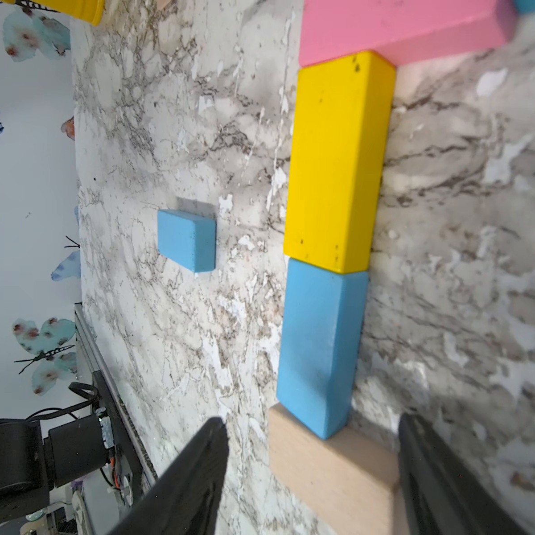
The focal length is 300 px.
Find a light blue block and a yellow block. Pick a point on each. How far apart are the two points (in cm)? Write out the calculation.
Light blue block: pixel (326, 298), depth ≈ 10.2 cm
Yellow block: pixel (347, 86), depth ≈ 8.8 cm
Gap in the image plane ≈ 6.0 cm
Depth gap = 10.2 − 8.8 = 1.4 cm
Distance = √(gap in the image plane² + depth gap²) = √(6.0² + 1.4²) = 6.2 cm
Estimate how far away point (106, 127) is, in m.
0.339
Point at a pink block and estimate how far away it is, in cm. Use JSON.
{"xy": [412, 30], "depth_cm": 7.4}
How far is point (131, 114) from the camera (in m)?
0.276
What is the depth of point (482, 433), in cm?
8.4
